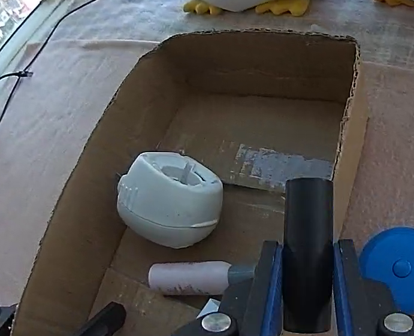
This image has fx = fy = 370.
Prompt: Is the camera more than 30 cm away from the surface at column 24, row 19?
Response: yes

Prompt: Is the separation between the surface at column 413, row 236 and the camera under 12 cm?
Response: no

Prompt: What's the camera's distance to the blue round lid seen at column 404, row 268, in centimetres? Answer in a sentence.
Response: In camera coordinates, the blue round lid seen at column 404, row 268 has a depth of 17.0 cm.

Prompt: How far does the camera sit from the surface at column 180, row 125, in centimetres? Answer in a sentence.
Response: The surface at column 180, row 125 sits 30.4 cm from the camera.

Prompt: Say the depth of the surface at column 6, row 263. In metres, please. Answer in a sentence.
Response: The estimated depth of the surface at column 6, row 263 from the camera is 0.339 m.

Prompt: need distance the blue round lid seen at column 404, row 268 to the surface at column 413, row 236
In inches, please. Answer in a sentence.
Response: The real-world distance between the blue round lid seen at column 404, row 268 and the surface at column 413, row 236 is approximately 0.7 in.

